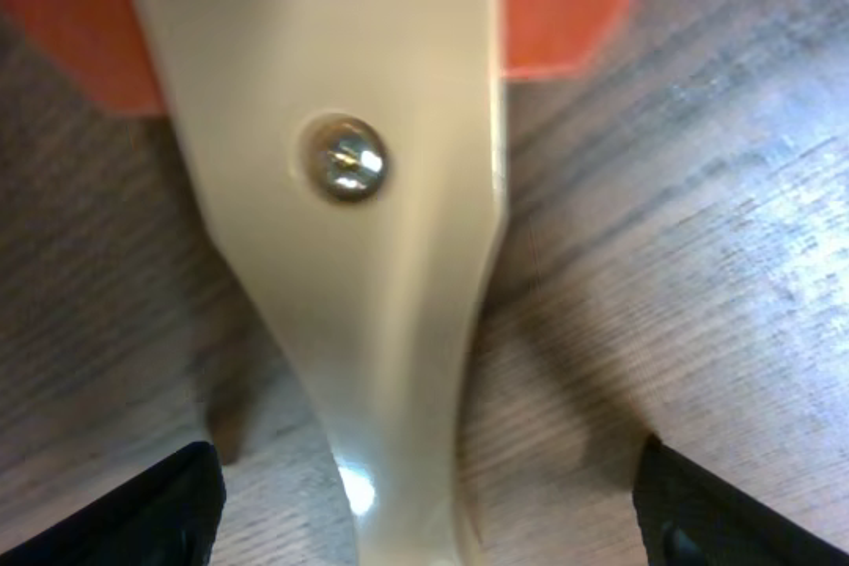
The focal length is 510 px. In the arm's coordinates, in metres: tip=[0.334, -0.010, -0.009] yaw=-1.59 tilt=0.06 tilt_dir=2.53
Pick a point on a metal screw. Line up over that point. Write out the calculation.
Metal screw: pixel (346, 161)
Going straight down, the gripper lands at: (422, 468)
Offset right in the image ~ -0.008 m
Offset up in the image ~ 0.061 m
Image right, in the arm's axes = (cos(yaw), sin(yaw)) = (cos(-1.59), sin(-1.59)) = (-0.019, -1.000)
Image up, in the arm's axes = (-sin(yaw), cos(yaw)) = (1.000, -0.019)
Move = offset right * image right + offset up * image up = -0.008 * (-0.019, -1.000) + 0.061 * (1.000, -0.019) = (0.061, 0.007) m
Target = tip + move = (0.334, -0.010) + (0.061, 0.007) = (0.395, -0.003) m
Length of the move = sqrt(0.061**2 + 0.007**2) = 0.061 m
Lined up before the move (within 0.02 m)? 0.061 >= 0.02, so no
